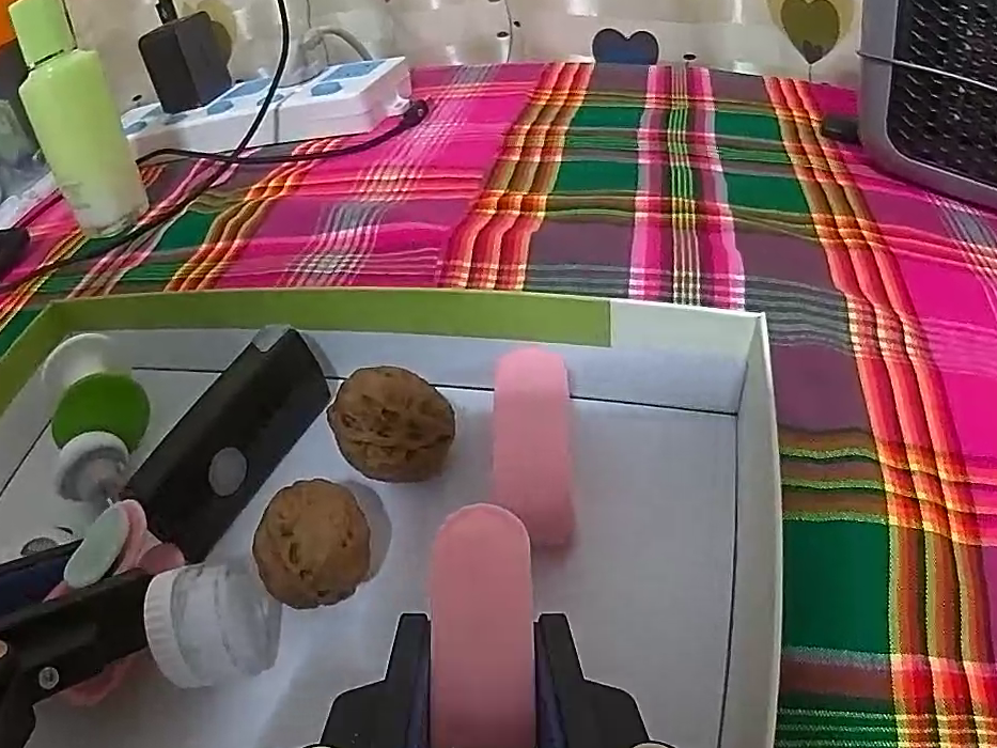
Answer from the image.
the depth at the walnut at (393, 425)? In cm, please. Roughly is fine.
15cm
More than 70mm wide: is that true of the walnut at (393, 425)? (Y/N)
N
